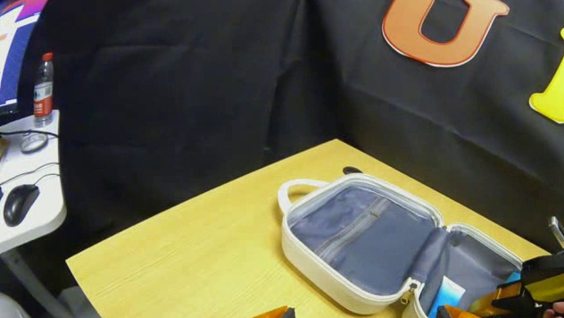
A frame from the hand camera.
Q: Can you tell how far the spot at pixel column 363, row 12 is from the camera?
A: 0.625 meters
Q: How far into the scene is the spot at pixel column 219, row 12, counting from the camera?
A: 0.624 meters
Q: quick q: the spot at pixel column 271, row 128 farther from cam than the spot at pixel column 139, row 245? (yes/no)
A: yes
Q: Tell me how far into the scene the spot at pixel column 433, row 132 sits, measured from the camera.
A: 0.606 meters
Q: Find the depth of the spot at pixel column 265, row 62.
A: 0.746 meters
Q: Guess how far the spot at pixel column 534, row 36 is from the lens.
A: 0.386 meters
